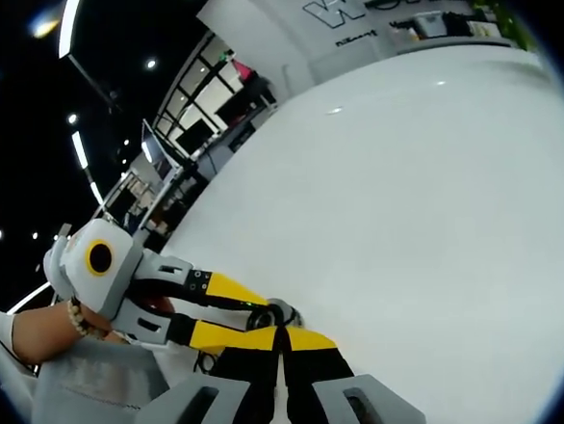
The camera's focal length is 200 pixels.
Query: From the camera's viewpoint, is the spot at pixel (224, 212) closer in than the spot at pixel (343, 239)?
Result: no
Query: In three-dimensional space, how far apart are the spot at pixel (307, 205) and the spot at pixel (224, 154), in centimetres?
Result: 195.6
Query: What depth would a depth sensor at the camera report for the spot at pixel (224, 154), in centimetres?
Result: 199.2
